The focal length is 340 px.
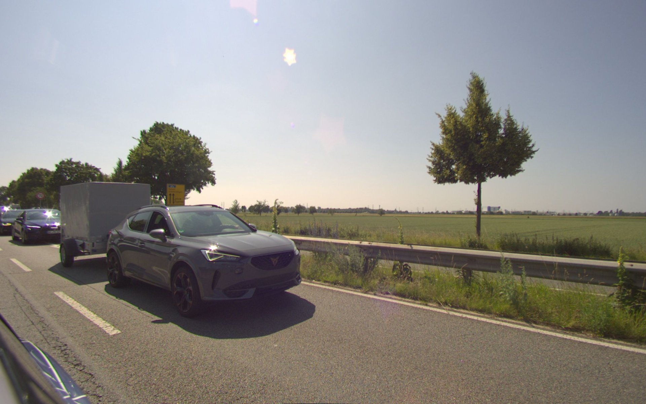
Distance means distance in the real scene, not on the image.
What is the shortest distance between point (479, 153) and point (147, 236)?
16806 mm

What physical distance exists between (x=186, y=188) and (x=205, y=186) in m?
3.93

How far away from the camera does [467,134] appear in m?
18.9

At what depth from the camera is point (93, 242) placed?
8.00 m

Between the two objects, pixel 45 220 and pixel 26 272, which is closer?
pixel 26 272

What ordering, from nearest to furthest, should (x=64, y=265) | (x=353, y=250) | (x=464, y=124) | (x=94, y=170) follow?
(x=353, y=250) < (x=64, y=265) < (x=464, y=124) < (x=94, y=170)

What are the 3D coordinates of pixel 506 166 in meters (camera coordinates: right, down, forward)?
(10.14, -1.78, 18.03)

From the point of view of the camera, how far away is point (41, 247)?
42.5 ft

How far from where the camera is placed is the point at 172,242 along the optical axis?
15.9 ft

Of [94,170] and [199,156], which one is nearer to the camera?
[199,156]

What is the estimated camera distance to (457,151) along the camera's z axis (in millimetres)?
19462

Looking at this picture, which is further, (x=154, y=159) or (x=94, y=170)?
(x=94, y=170)

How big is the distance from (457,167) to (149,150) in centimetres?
3413

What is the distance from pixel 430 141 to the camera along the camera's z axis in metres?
20.4

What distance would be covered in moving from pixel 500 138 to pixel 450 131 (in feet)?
12.4

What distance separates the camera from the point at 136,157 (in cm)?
3684

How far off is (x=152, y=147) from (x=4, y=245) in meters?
26.9

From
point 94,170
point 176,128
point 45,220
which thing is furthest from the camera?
point 94,170

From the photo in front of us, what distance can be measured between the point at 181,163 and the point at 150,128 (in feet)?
25.7

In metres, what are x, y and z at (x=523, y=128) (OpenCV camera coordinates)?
(11.09, -3.78, 18.13)

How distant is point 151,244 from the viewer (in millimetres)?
5216

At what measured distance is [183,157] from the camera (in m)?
38.0

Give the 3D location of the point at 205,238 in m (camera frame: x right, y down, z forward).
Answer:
(-1.58, 0.52, 4.71)
